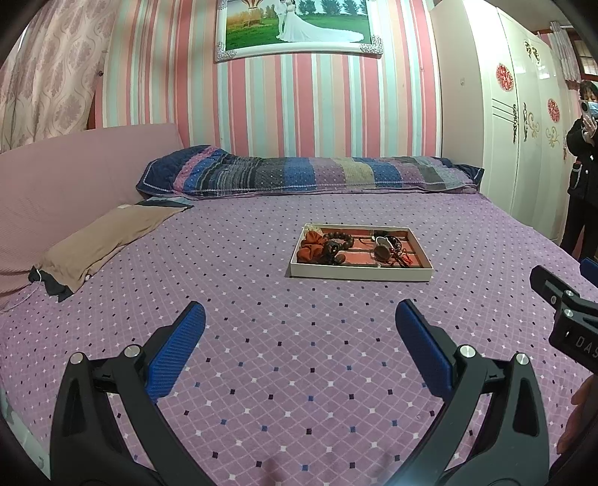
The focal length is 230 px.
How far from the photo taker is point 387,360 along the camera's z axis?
300 millimetres

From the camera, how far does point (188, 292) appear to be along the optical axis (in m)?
0.47

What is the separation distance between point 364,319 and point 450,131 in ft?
6.12

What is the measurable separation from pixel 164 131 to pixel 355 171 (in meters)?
1.51

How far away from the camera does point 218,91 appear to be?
1562 mm

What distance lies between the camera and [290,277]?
53.2cm

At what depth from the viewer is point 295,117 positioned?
1658mm

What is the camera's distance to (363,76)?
1.47 m

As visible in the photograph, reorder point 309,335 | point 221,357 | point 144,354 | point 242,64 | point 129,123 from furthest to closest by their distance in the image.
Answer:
point 242,64, point 129,123, point 309,335, point 221,357, point 144,354

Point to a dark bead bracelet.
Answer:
(338,241)

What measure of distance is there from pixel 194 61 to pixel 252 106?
2.476ft

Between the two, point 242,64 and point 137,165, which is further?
point 242,64

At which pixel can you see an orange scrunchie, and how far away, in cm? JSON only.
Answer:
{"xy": [310, 249], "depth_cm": 58.7}

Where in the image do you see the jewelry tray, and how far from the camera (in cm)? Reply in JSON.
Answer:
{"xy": [359, 273], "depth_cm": 49.9}

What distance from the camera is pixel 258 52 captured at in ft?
4.58

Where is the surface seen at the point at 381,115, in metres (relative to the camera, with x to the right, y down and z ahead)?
(0.671, -0.997, 1.603)

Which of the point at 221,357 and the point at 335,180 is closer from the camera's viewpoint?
the point at 221,357

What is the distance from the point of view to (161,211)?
3.250 feet

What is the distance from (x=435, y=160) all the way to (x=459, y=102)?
0.54 m

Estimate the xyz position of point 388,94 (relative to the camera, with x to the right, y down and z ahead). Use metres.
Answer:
(0.733, -1.173, 1.519)
